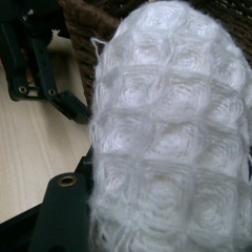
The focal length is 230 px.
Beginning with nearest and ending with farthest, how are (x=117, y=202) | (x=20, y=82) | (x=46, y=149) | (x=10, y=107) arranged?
(x=117, y=202) < (x=20, y=82) < (x=46, y=149) < (x=10, y=107)

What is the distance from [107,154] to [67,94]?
0.145 metres

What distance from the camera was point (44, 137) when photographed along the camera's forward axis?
221 mm

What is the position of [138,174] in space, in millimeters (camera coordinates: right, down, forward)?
(3, 13, 62)

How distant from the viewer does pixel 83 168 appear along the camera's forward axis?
8.4 centimetres

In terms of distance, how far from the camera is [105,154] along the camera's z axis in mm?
68

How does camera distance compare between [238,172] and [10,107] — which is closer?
[238,172]

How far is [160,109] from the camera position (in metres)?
0.066

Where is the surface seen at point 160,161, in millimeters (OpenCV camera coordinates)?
(9, 10, 61)

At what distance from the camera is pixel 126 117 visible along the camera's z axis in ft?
0.222

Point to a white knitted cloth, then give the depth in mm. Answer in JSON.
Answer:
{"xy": [172, 137], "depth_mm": 63}

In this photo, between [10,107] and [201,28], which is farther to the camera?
[10,107]

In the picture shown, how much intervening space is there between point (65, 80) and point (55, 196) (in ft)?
0.682

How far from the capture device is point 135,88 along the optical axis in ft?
0.226

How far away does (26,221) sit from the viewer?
70 mm

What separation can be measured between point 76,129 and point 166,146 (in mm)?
173

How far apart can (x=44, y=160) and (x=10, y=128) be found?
0.167ft

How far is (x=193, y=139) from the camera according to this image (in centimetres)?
6.2
